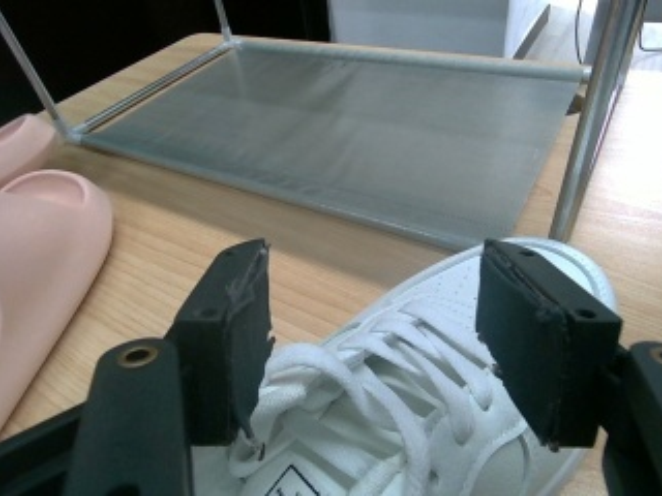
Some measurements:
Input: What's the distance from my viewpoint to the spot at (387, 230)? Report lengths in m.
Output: Around 0.302 meters.
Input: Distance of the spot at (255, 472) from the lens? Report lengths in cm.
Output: 15.2 centimeters or so.
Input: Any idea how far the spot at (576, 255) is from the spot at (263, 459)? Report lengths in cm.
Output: Just about 15.3 centimeters.
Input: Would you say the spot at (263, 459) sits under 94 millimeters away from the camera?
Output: no
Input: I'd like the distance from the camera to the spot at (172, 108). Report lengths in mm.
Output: 495 millimeters, roughly.
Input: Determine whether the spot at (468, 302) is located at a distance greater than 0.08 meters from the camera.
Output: yes
